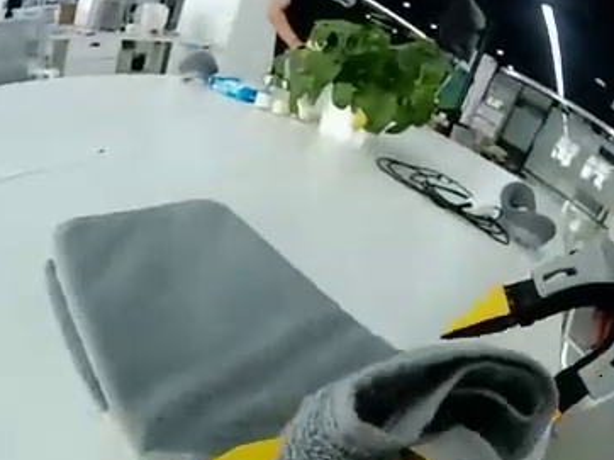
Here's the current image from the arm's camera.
1. How much distance lies between pixel x=586, y=46 and the grey towel at x=200, y=319, point to point?
545.6 cm.
2. Between pixel x=265, y=9 and pixel x=407, y=53, how far is it?
295.9 cm.
3. Judging by depth only, is the grey towel at x=200, y=319 nearer to the viewer than pixel x=265, y=9?
Yes.
4. Which of these is closer to the viewer: pixel x=407, y=53 or pixel x=56, y=440?
Pixel x=56, y=440.
5. For this image, is pixel x=340, y=224 less than 20 cm away from the camera?
No.
6. Which is further off, pixel x=586, y=46 or pixel x=358, y=206?
Pixel x=586, y=46.
